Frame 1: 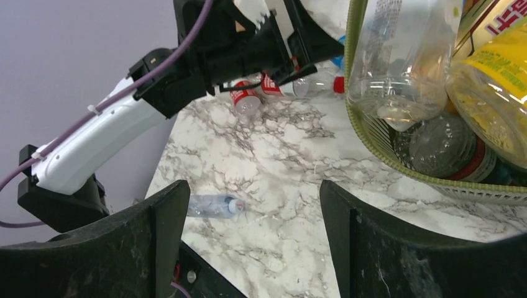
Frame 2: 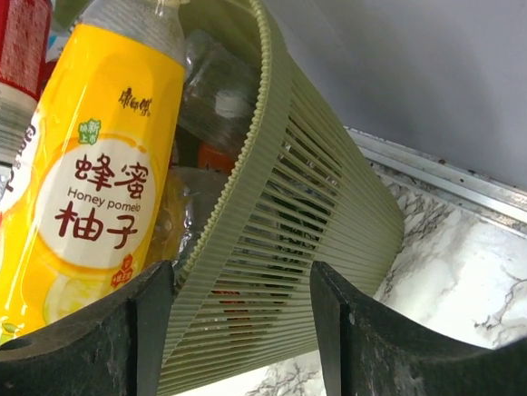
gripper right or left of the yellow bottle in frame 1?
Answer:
left
